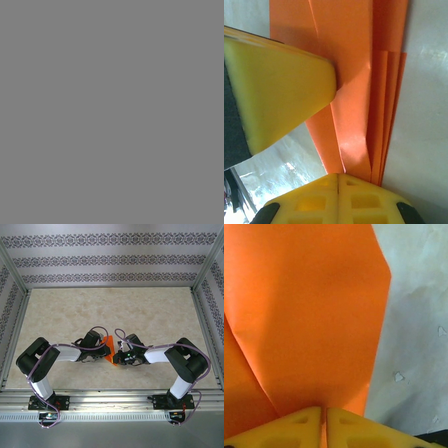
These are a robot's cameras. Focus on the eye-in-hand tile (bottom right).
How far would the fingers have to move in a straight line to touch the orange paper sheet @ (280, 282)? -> Approximately 5.2 cm.
